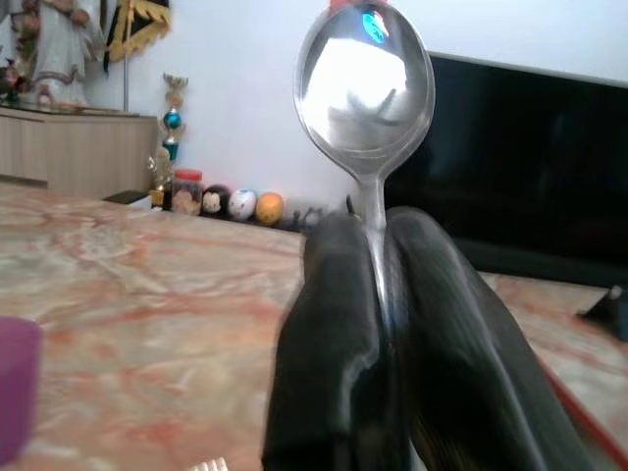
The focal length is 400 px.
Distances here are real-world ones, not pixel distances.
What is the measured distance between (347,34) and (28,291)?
0.53 m

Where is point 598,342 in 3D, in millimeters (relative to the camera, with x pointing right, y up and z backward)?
(428, -170, -582)

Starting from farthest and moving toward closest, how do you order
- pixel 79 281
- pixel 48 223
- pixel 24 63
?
1. pixel 24 63
2. pixel 48 223
3. pixel 79 281

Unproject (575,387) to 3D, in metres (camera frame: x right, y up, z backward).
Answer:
(0.311, -0.186, -0.460)

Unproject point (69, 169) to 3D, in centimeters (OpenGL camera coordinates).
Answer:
(-66.9, 16.6, -107.3)

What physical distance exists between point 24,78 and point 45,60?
91 mm

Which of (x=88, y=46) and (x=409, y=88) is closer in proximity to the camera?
(x=409, y=88)

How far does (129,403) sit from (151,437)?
44 mm

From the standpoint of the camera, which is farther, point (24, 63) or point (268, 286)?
point (24, 63)

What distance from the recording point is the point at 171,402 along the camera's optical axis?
342 millimetres

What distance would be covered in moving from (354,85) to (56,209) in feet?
2.93

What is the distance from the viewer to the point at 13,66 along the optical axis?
124.2cm

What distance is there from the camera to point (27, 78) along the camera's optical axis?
1.24 meters

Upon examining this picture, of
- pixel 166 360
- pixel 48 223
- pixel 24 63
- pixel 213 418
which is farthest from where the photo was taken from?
pixel 24 63

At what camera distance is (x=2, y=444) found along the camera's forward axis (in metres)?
0.26

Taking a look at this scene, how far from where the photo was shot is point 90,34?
52.08 inches

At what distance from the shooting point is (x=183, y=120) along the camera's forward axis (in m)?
1.52

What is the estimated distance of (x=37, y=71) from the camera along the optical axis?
123.3 centimetres

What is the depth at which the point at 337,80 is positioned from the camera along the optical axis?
115 millimetres

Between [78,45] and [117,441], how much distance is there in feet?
4.68

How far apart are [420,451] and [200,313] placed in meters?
0.46

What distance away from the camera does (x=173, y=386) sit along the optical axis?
0.36 m

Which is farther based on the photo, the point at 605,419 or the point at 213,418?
the point at 605,419
